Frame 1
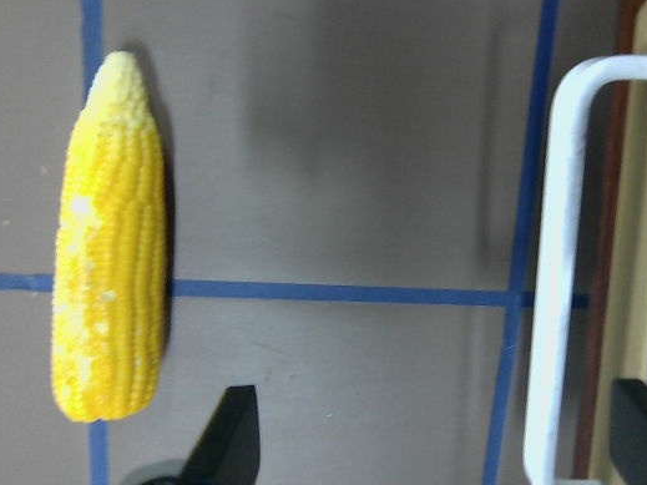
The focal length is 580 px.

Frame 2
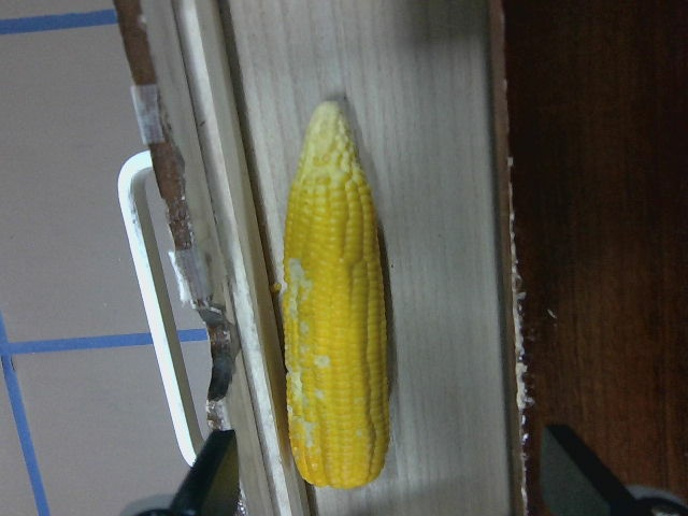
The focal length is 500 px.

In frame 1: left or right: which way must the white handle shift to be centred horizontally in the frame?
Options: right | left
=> left
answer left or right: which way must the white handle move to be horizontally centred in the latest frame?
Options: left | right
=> right
